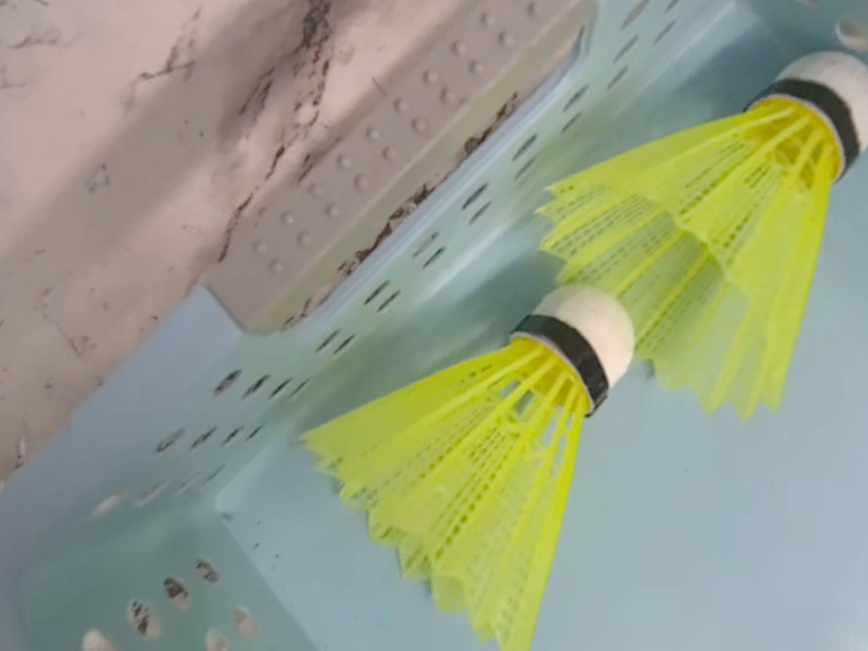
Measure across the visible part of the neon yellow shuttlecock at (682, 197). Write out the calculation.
Real span ≈ 5.1 cm
Endpoints: (596, 166), (819, 247)
Apparent span = sqrt((819 - 596)^2 + (247 - 166)^2) = 237 px
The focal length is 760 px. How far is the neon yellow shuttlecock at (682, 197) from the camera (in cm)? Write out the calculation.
Depth = focal length * real span / apparent span = 760 * 5.1 / 237 = 16.4 cm
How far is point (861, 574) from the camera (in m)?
0.188
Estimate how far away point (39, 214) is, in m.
0.217
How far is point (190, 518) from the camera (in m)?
0.190
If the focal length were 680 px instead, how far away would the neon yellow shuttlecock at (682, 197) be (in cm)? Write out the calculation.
Depth = focal length * real span / apparent span = 680 * 5.1 / 237 = 14.6 cm
